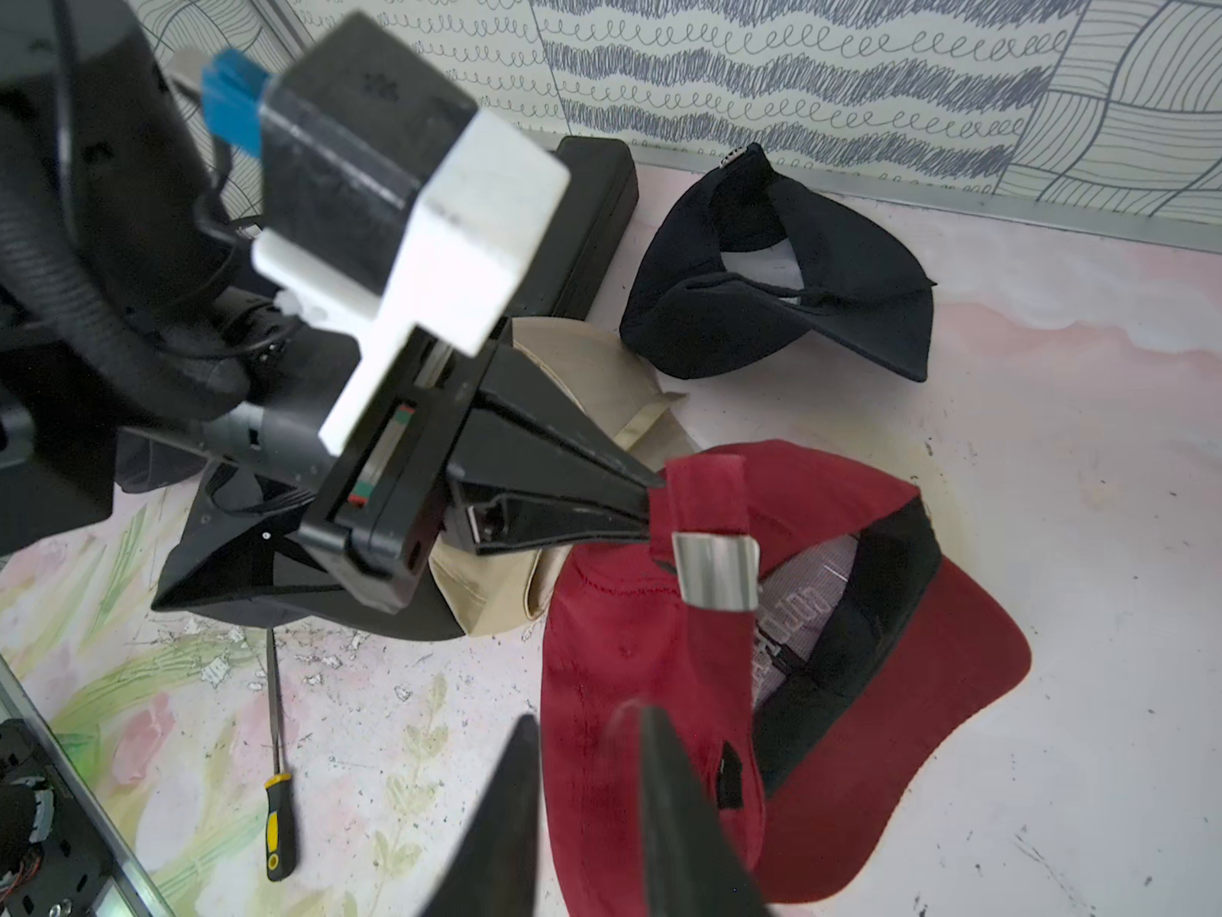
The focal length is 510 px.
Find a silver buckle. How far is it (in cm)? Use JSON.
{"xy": [715, 558], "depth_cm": 11.8}
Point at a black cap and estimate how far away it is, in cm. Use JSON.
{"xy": [705, 319], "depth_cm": 31.8}
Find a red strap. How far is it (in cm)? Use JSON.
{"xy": [699, 501], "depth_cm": 12.0}
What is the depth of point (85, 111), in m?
0.109
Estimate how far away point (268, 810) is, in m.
0.382
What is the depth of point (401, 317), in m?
0.100
